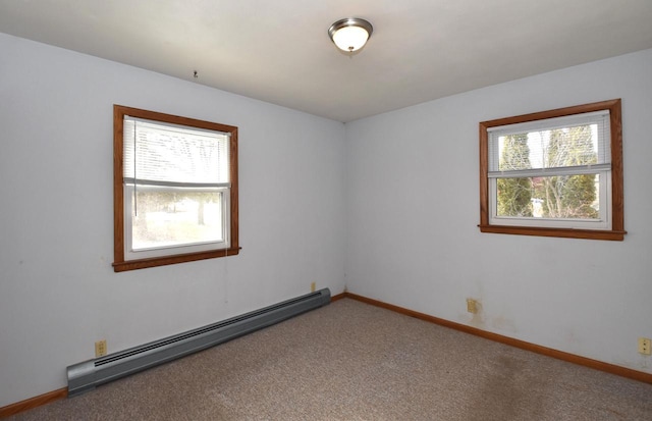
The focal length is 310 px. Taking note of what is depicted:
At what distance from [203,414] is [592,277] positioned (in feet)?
10.6

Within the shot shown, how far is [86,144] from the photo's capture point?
7.87 ft

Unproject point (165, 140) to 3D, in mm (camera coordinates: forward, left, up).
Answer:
(2824, 1462, 640)

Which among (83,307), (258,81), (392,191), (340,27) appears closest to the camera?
(340,27)

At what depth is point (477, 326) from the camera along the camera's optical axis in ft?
10.7

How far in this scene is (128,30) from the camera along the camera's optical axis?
2.04 meters

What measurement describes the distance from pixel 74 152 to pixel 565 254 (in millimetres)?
4137

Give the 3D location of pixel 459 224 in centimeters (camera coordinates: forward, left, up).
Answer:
(339, -146, -16)

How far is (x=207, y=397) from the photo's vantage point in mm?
2254

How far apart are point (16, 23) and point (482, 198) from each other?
3.93 m

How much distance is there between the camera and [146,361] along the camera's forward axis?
259cm

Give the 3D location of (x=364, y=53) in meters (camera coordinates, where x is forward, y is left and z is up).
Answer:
(2.38, -0.29, 1.21)

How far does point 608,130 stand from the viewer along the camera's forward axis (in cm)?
254

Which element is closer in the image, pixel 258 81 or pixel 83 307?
pixel 83 307

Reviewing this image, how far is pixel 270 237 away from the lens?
144 inches

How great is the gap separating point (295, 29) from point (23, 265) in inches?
97.7

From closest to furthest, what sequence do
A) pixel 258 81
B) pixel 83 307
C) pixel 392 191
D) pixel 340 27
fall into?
pixel 340 27 < pixel 83 307 < pixel 258 81 < pixel 392 191

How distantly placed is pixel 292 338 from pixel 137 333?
1408 mm

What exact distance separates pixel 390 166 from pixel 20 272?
363cm

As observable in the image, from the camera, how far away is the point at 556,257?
9.16 feet

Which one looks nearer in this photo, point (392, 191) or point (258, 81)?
point (258, 81)

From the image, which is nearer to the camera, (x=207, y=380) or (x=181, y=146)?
(x=207, y=380)

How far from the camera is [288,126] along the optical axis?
3826mm
